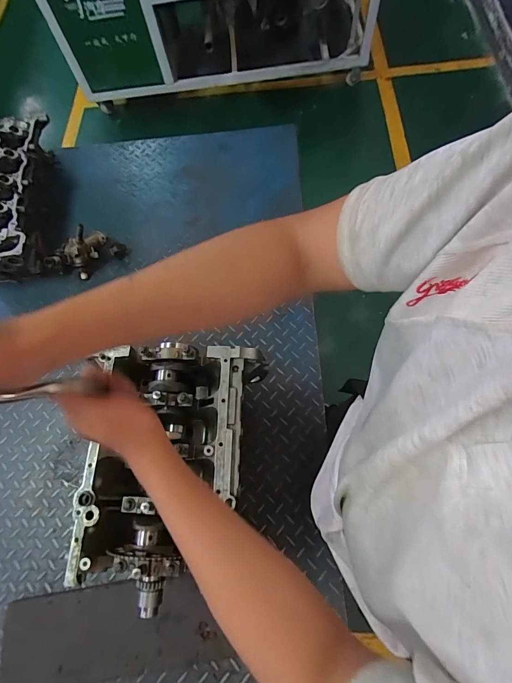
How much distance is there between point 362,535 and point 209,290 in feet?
0.862

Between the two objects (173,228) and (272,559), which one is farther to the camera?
(173,228)

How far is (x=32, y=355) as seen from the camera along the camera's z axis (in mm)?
235

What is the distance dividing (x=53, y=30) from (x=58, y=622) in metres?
2.586

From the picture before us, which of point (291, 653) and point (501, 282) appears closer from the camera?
point (501, 282)

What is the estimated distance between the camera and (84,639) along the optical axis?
0.643m

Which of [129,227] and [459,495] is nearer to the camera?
[459,495]

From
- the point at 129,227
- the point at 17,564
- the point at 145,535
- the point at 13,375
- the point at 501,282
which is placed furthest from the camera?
the point at 129,227

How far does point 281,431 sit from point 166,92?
2.422 m

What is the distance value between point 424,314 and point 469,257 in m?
0.067

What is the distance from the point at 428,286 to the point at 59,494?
0.856 m

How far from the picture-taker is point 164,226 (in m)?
1.040

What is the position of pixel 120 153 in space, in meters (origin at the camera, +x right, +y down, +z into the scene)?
(-0.454, -0.624, 1.169)

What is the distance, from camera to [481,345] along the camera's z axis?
211 mm

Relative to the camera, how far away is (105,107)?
7.486 feet

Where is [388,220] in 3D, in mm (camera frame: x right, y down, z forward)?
(96, -88, 263)

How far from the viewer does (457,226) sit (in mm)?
231

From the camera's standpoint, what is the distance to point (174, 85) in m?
2.258

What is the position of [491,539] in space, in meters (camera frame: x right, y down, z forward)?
(0.116, 0.098, 0.180)

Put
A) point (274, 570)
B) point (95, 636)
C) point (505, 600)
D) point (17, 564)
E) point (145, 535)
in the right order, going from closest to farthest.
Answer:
1. point (505, 600)
2. point (274, 570)
3. point (145, 535)
4. point (95, 636)
5. point (17, 564)

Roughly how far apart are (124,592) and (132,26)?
8.091ft

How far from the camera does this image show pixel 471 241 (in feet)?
0.746

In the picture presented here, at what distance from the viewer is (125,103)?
230.9 centimetres
